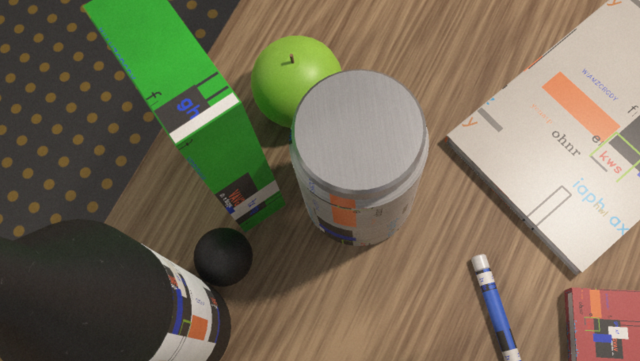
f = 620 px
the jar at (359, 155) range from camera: 34.9cm
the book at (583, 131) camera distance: 47.3cm
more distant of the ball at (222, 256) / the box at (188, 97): the ball
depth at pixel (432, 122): 49.7cm
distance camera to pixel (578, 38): 49.6cm
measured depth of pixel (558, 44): 49.6cm
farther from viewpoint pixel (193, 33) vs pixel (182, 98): pixel (193, 33)
